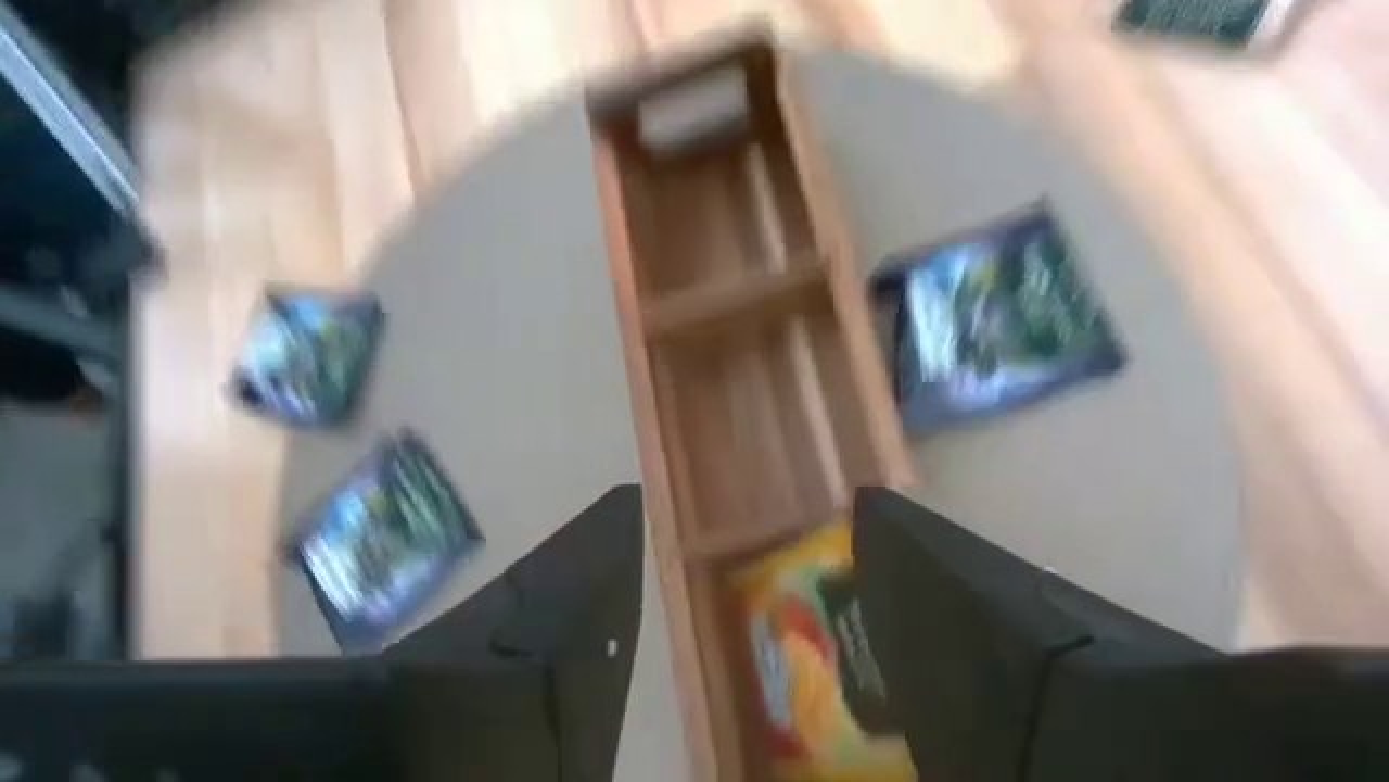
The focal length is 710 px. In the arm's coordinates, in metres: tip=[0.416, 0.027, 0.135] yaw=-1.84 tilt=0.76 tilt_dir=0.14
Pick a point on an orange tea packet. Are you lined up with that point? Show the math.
Orange tea packet: pixel (808, 639)
Going straight down, the gripper lands at: (870, 578)
Gap right in the picture ≈ -0.015 m
Gap up in the picture ≈ -0.019 m
Picture right, in the arm's axes = (cos(yaw), sin(yaw)) = (cos(-1.84), sin(-1.84)) = (-0.266, -0.964)
Picture up, in the arm's axes = (-sin(yaw), cos(yaw)) = (0.964, -0.266)
Move = gap right × picture right + gap up × picture up = -0.015 × (-0.266, -0.964) + (-0.019) × (0.964, -0.266) = (-0.014, 0.020) m
New position = tip + move = (0.416, 0.027) + (-0.014, 0.020) = (0.402, 0.047) m
Length of the move = √((-0.014)² + 0.020²) = 0.024 m
Lined up (within 0.02 m)? 0.024 ≥ 0.02, so no
